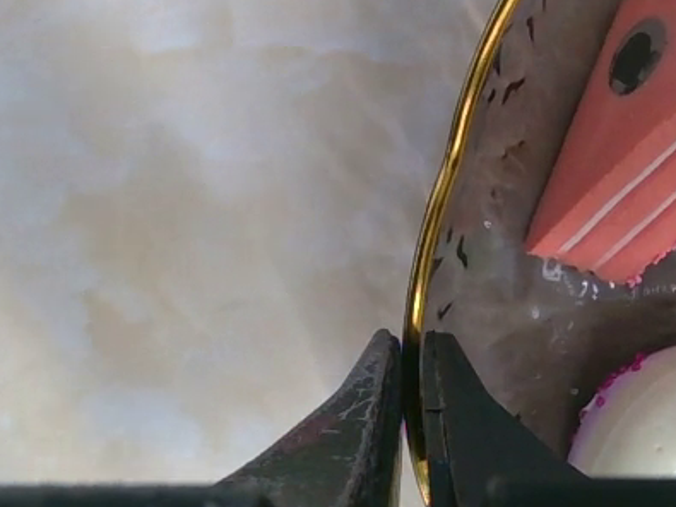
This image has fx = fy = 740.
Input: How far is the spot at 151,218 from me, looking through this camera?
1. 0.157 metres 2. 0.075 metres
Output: 1.
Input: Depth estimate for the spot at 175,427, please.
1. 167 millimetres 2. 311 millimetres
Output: 1.
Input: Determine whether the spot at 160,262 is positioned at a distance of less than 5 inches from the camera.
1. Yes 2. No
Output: 2.
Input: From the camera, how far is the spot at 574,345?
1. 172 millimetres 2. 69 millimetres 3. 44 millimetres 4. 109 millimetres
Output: 1.
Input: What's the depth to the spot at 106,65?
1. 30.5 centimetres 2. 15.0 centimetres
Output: 2.
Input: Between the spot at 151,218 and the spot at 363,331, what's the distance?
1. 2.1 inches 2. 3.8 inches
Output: 1.
